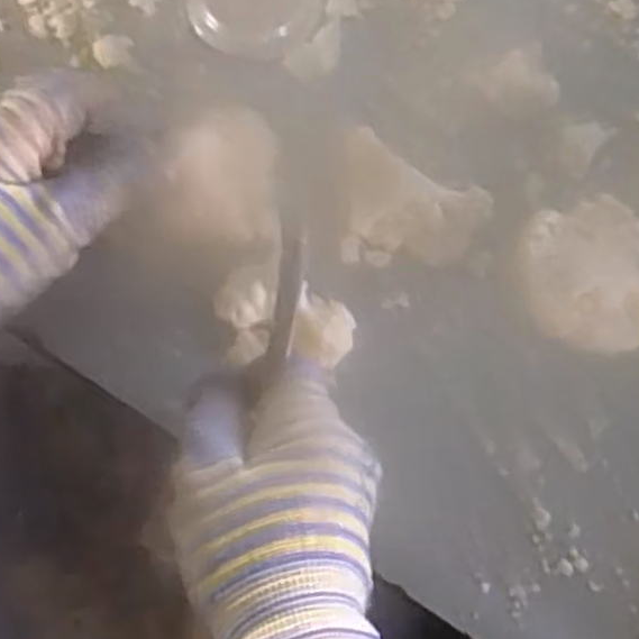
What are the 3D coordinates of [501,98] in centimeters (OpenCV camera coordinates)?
(8.2, -9.9, 38.6)

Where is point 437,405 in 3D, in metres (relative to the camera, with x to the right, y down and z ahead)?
(0.049, 0.036, 0.350)

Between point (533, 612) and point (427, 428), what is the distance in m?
0.083

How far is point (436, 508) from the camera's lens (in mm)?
339

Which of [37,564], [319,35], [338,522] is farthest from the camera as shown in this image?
[37,564]

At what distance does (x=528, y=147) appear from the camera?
1.251ft

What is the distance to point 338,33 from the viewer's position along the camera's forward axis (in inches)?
15.92

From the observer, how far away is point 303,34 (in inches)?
15.84

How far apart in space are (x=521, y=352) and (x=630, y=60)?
0.506ft

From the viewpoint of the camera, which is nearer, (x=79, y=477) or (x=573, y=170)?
(x=573, y=170)

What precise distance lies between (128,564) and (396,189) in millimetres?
382

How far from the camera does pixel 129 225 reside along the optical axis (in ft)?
1.150

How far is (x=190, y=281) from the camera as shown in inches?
13.90

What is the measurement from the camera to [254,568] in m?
0.253

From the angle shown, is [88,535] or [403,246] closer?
[403,246]

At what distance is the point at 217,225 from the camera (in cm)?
35.4

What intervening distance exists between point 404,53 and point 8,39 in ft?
0.619

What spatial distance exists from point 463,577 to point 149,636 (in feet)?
1.116

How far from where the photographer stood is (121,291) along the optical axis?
0.357m

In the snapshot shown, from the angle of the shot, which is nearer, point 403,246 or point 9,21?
point 403,246

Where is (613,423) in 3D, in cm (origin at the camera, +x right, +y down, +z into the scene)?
(12.0, 4.3, 34.4)

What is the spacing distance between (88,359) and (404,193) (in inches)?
5.94

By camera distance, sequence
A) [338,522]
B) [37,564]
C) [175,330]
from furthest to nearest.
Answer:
[37,564] → [175,330] → [338,522]
